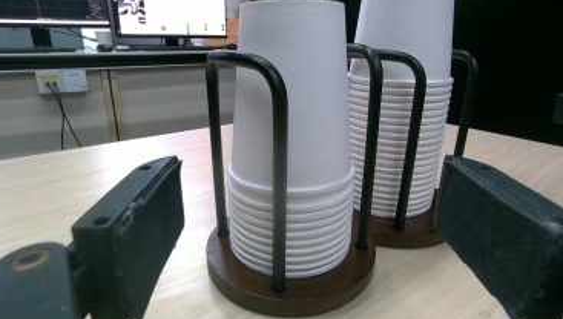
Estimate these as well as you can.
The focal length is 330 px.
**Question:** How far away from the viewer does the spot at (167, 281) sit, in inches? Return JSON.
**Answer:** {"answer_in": 7.8}

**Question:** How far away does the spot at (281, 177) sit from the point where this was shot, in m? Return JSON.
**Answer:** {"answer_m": 0.151}

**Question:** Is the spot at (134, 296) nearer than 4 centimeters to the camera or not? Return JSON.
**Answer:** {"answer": false}

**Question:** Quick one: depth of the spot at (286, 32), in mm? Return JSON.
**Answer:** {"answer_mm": 150}

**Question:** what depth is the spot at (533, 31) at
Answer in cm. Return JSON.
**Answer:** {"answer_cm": 64.7}

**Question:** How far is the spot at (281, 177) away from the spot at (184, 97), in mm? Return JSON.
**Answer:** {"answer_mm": 1615}

